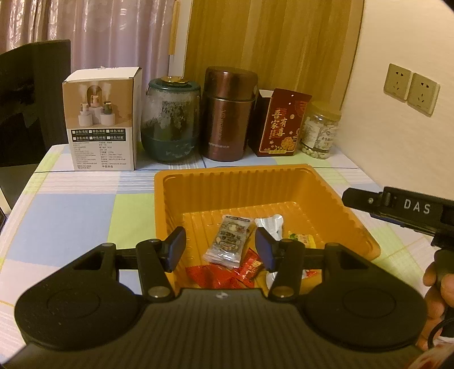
> If depth keying removed only the more distant of the grey printed packet at x=230, y=241 and the nut jar at x=319, y=133, would the nut jar at x=319, y=133 disappear from the picture?
yes
> From the camera, which is not to the right of the other, the grey printed packet at x=230, y=241 or the nut jar at x=319, y=133?
the grey printed packet
> Compared with the left side of the image, does the right side show more or less of the nut jar at x=319, y=133?
more
> Treated as a south-up map, would the brown canister at x=227, y=116 lie to the north of the white packet at x=269, y=222?
no
